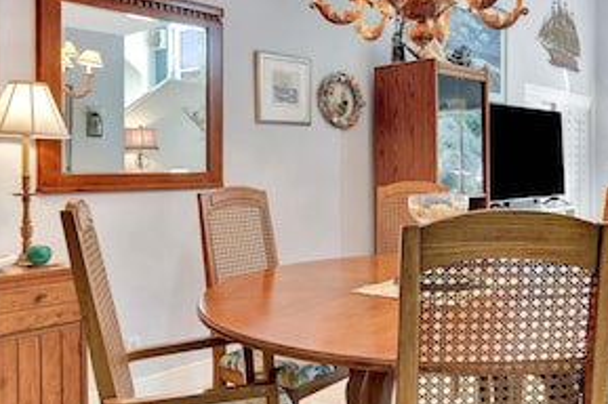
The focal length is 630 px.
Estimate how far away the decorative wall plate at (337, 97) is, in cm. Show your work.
Endpoints: (340, 71), (340, 130)
True size: about 35.6 cm
Apparent size = 130 - 71 = 59 px
Distance from the camera = focal length * true size / apparent size = 630 * 35.6 / 59 = 380.1 cm
